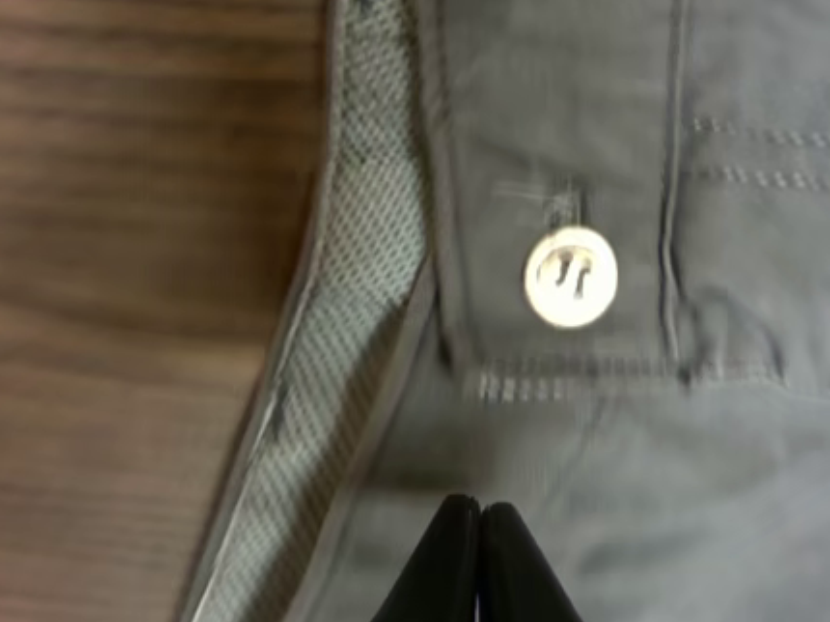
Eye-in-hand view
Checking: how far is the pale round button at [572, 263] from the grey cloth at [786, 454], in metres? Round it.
around 0.06 metres
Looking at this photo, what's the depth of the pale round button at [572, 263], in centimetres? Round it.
around 11 centimetres
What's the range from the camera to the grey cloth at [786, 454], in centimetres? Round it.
around 13 centimetres
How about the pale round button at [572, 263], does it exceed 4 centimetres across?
no
